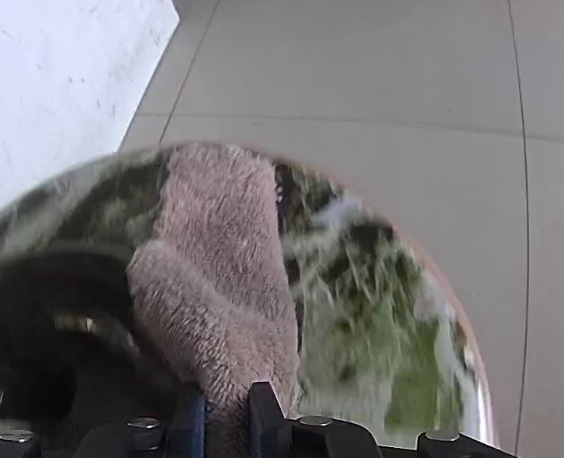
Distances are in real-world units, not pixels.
As the crow flies, point (x=250, y=64) to point (x=461, y=66) is 40.0 cm.
As the crow flies, point (x=562, y=129) to point (x=435, y=197) is 27.2 cm.
As the crow flies, point (x=482, y=9) to point (x=424, y=85) is 26.7 cm.
